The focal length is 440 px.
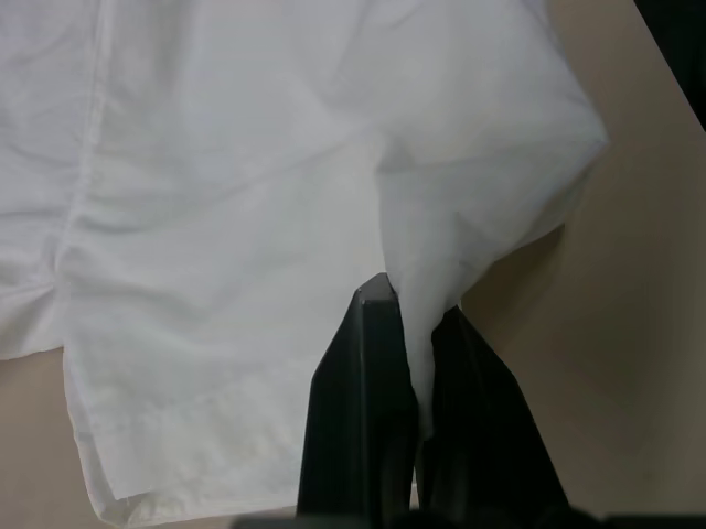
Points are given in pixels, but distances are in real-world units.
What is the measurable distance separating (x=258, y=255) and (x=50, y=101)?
0.17 m

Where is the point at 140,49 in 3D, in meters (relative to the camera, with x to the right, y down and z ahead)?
(-0.100, -0.103, 0.203)

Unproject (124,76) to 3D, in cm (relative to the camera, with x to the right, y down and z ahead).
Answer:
(-10.7, -9.0, 20.2)

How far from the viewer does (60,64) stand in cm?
23.1

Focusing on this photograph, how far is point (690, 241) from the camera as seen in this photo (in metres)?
0.11

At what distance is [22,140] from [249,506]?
0.23 meters

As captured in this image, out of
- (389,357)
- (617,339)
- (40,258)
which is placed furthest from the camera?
(40,258)

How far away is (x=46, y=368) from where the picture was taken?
9.01 inches

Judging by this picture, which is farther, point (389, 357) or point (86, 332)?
point (86, 332)

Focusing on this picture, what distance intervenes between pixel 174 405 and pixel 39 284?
0.09m

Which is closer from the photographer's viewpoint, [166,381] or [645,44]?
[645,44]

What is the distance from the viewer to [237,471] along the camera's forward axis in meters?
0.16

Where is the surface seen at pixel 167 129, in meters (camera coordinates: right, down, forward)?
(-0.085, -0.063, 0.198)

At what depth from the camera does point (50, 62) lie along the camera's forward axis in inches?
9.24

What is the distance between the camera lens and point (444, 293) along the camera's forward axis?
6.9 cm

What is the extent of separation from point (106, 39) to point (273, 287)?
16.2 cm

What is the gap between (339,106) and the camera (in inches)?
6.05

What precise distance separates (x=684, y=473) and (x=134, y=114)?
241 millimetres

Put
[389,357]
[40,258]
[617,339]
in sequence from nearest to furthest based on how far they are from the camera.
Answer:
[389,357]
[617,339]
[40,258]

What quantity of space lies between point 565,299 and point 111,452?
17.4 centimetres

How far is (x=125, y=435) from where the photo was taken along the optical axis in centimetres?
17.2

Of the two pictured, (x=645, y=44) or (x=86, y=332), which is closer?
(x=645, y=44)

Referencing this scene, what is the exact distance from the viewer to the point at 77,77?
0.732 feet
